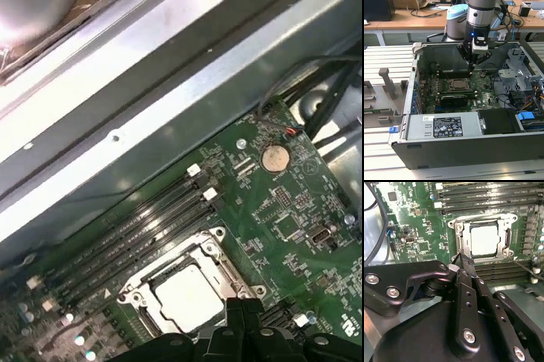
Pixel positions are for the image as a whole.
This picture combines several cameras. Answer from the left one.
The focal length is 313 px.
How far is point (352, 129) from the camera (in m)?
0.25
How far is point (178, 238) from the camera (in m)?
0.24
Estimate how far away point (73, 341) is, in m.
0.25
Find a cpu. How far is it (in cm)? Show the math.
Position in the image: (185, 297)
Edge pixels: (169, 276), (203, 323)
Span in the image = sqrt((203 - 169)**2 + (323 - 276)**2) = 58 px
True span ~ 4.4 cm
Distance = focal length * true span / span in the image = 313 * 4.4 / 58 = 23.7 cm
